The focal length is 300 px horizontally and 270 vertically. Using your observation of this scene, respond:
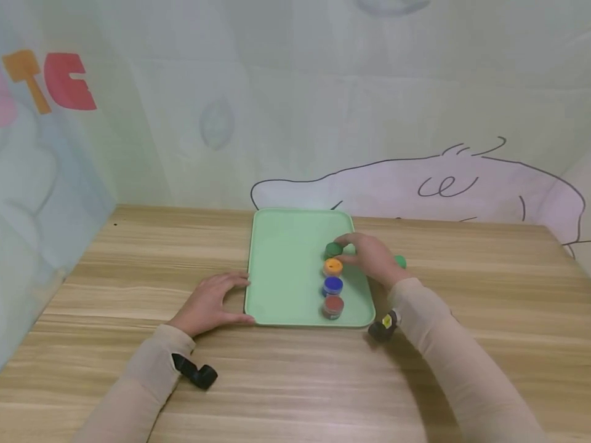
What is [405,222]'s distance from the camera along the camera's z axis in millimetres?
711

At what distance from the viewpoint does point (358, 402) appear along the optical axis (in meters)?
0.424

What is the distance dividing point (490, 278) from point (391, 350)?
270 mm

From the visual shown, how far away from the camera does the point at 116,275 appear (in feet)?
1.735

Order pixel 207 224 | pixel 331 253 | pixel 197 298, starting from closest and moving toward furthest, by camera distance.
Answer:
pixel 197 298 → pixel 331 253 → pixel 207 224

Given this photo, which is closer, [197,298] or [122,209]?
[197,298]

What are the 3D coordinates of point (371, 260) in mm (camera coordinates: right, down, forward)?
(126, 71, 513)

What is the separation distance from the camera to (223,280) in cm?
48.5

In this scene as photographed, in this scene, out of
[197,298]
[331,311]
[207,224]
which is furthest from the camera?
[207,224]

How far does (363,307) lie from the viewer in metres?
0.528

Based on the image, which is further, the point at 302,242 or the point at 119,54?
the point at 302,242

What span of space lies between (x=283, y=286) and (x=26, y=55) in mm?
558

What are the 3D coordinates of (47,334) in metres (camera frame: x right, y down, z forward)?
(-0.386, 0.195, 0.439)

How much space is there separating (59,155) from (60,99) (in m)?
0.108

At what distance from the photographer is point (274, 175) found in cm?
63.1

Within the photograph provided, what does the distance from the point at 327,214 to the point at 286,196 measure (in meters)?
0.106

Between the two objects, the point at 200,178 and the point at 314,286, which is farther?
the point at 200,178

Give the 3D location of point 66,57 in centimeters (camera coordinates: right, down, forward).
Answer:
(-36.1, -28.7, 44.6)

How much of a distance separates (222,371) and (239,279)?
154 millimetres

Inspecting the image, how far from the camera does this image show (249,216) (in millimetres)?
679

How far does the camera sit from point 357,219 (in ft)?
2.380

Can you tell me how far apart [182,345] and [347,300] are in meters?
0.279

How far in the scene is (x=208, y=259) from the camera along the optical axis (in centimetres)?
58.2
